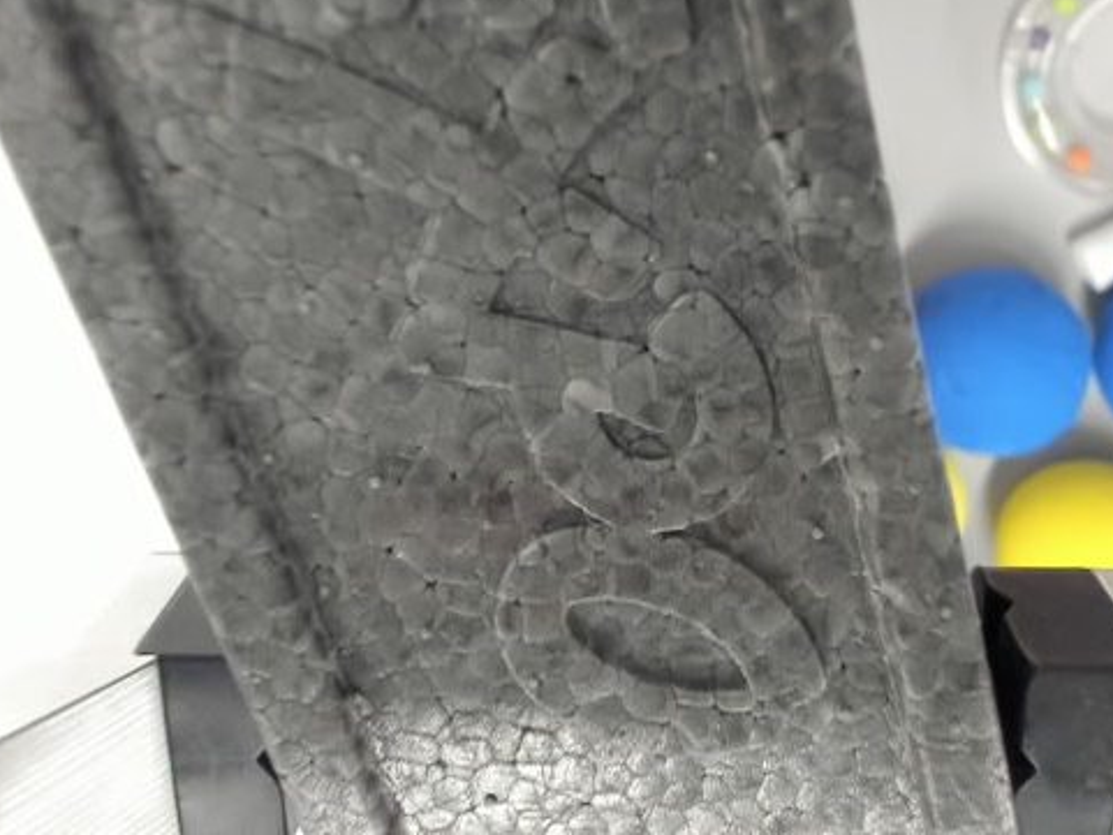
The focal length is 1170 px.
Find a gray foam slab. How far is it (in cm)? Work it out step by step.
Location: (507, 257)
Edges: (97, 351), (887, 193)
Size in the image = √((887 - 97)² + (351 - 193)²) = 806 px
Real size ≈ 4.9 cm
Depth = focal length × real size / size in the image = 1170 × 4.9 / 806 = 7.1 cm
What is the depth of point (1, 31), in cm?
6.6
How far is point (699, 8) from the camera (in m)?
0.066
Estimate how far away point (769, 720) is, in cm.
8.5
